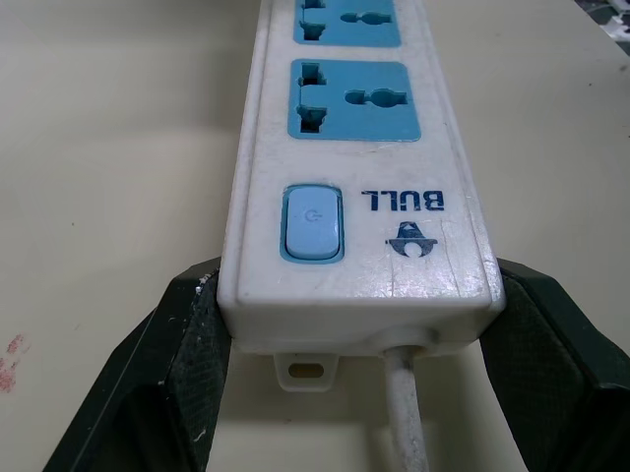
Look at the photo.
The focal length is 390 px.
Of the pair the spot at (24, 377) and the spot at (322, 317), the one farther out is the spot at (24, 377).
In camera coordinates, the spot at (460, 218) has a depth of 0.082 meters.
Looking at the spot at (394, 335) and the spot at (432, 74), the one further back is the spot at (432, 74).
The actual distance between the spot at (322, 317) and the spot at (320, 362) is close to 0.021 meters.
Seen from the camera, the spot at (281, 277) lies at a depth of 0.074 meters.
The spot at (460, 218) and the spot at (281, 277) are 0.040 meters apart.
